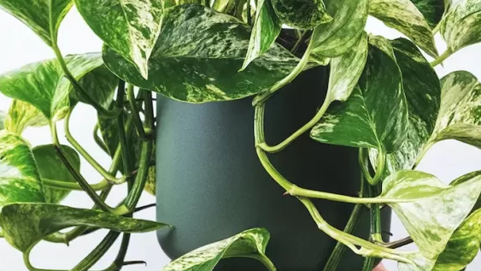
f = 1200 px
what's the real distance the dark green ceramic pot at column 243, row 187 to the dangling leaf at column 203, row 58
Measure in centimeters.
Around 8.8 centimetres.
